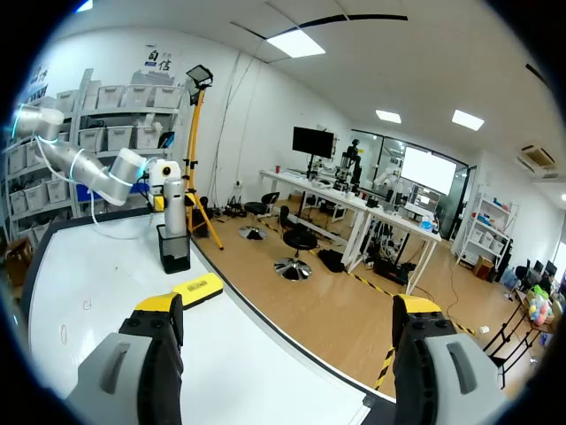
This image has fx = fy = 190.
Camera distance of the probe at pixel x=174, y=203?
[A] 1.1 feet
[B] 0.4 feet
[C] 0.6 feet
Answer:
A
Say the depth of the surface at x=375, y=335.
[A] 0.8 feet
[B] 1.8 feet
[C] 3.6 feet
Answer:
C
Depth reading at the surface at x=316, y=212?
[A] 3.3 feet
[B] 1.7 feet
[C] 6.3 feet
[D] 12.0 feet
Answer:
D
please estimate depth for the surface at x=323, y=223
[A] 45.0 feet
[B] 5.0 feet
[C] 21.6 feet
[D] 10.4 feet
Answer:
D
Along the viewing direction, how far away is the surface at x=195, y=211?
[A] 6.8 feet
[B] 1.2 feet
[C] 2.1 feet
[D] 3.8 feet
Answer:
A
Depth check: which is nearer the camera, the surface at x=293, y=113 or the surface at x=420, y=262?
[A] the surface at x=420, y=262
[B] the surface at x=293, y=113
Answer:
A
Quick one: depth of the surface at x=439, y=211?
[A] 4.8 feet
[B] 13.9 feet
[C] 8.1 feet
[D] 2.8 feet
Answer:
B
